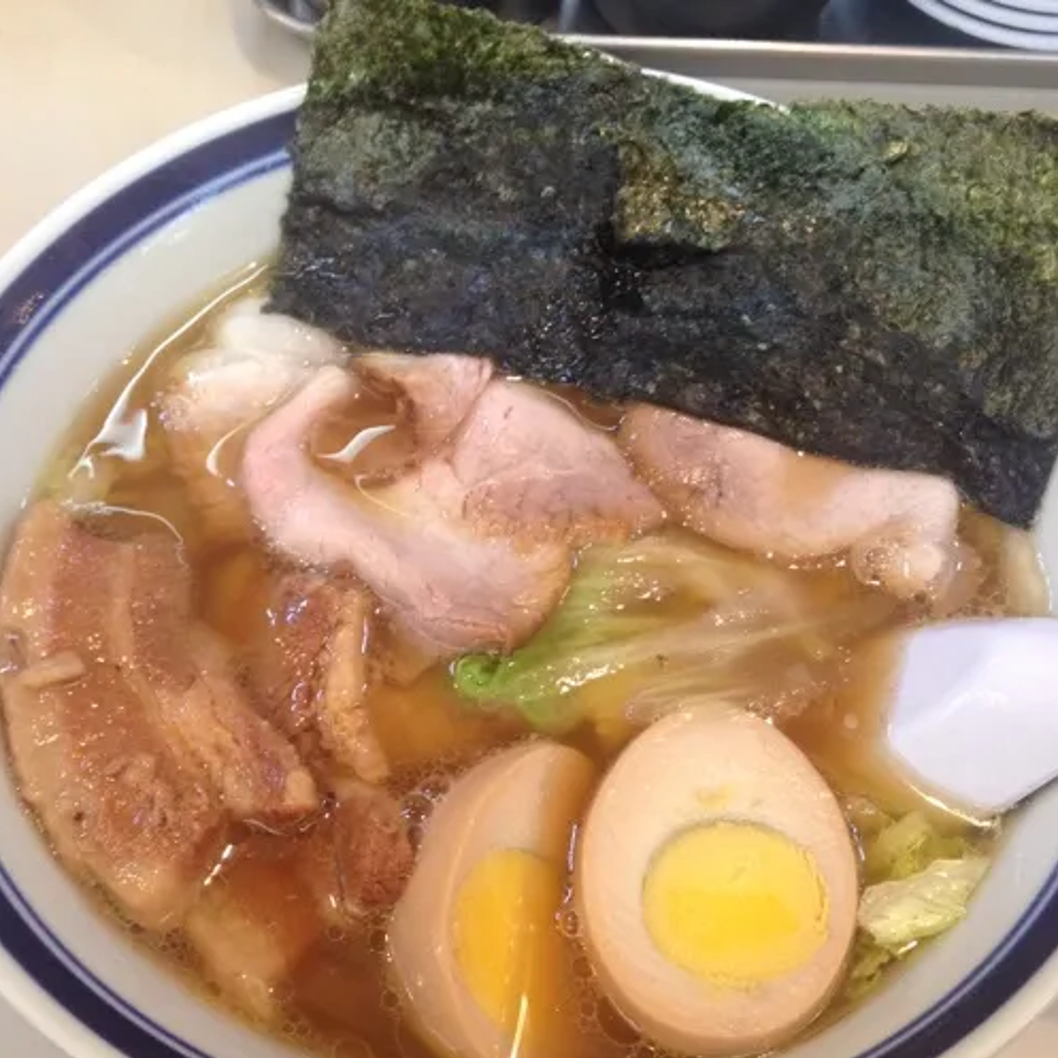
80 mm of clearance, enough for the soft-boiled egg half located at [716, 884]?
yes
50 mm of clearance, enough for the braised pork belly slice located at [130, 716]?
yes
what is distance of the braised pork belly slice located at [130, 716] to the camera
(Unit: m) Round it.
0.32 m
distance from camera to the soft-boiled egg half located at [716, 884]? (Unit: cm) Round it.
31 cm
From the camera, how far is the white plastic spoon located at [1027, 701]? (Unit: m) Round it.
0.31 m
